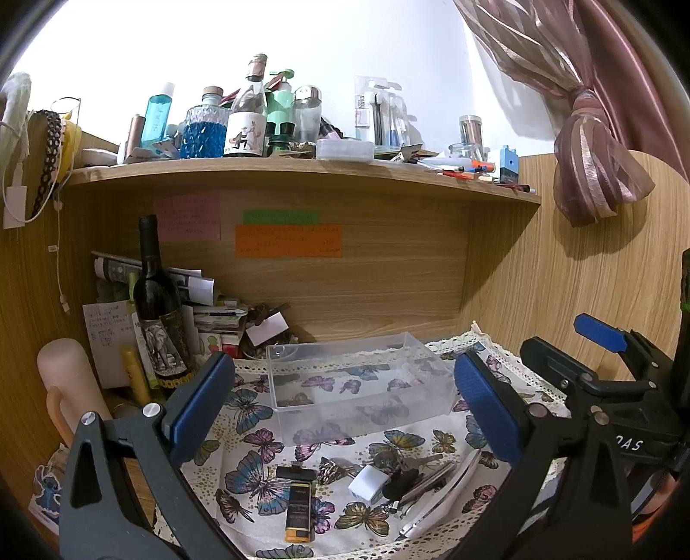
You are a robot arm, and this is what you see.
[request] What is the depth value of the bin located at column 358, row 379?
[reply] In this image, the depth of the bin located at column 358, row 379 is roughly 17.6 in.
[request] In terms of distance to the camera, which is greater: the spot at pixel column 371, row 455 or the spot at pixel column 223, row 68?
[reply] Of the spot at pixel column 371, row 455 and the spot at pixel column 223, row 68, the one sitting further away is the spot at pixel column 223, row 68.
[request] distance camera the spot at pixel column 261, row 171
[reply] The z-distance from the camera to the spot at pixel column 261, row 171 is 10.6 in.
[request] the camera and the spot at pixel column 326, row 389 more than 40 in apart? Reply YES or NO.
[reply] NO
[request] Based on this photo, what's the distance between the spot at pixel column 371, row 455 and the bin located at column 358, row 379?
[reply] The 3D distance between the spot at pixel column 371, row 455 and the bin located at column 358, row 379 comes to 6.9 in.
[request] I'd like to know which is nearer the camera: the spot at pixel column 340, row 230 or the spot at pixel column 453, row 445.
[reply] When the spot at pixel column 340, row 230 and the spot at pixel column 453, row 445 are compared by distance to the camera, the closer is the spot at pixel column 453, row 445.
